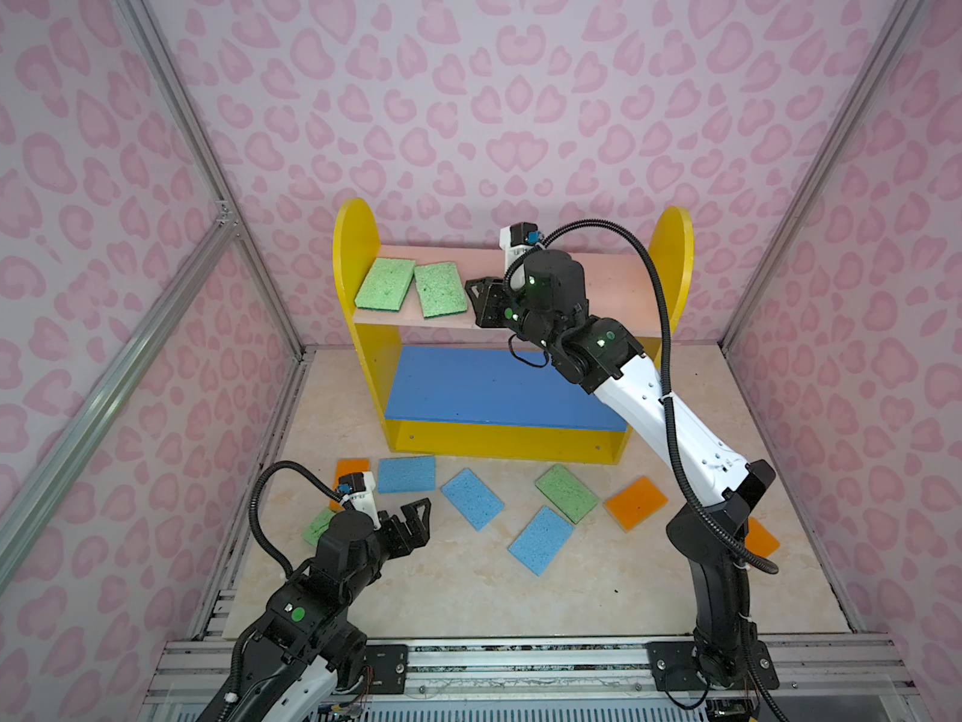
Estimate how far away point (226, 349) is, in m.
0.966
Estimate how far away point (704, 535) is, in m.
0.423
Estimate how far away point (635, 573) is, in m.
0.854
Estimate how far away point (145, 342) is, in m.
0.694
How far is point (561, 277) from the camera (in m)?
0.499
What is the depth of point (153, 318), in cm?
72.9
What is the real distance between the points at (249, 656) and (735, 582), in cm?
59.4
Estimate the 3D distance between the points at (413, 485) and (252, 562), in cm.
33.7
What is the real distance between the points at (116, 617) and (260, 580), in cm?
21.5
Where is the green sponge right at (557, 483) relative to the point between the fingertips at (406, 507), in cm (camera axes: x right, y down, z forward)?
28.8, -0.5, 16.6
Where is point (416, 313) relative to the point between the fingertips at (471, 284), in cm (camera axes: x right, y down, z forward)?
-8.7, 4.5, 0.2
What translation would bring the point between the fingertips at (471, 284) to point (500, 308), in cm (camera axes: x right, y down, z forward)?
4.3, 5.2, -8.8
